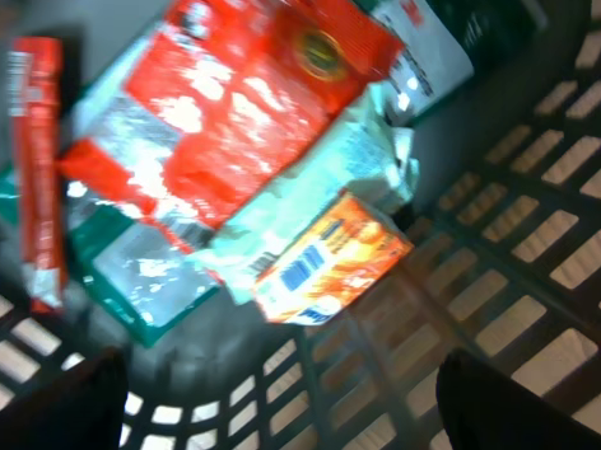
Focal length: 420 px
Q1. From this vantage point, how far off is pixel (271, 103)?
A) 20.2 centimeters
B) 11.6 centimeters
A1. A)

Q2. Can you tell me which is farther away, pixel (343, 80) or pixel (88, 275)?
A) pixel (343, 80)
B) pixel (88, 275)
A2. B)

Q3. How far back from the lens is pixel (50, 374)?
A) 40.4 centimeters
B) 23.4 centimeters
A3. B)

